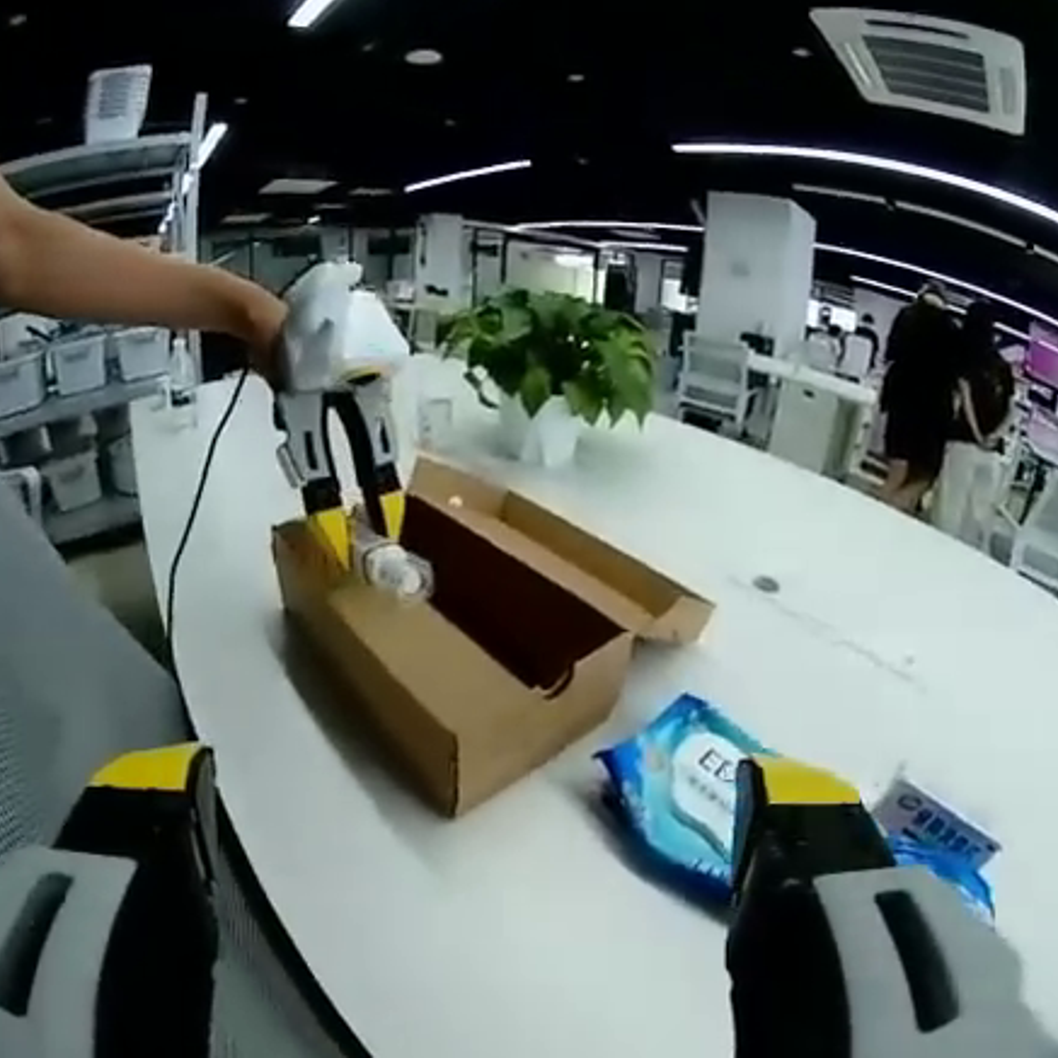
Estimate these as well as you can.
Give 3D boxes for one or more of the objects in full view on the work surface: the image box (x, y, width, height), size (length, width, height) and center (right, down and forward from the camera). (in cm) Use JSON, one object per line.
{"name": "blue wipes packet", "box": [596, 695, 174, 210], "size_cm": [12.3, 12.3, 4.5], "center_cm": [11.4, 17.8, 30.2]}

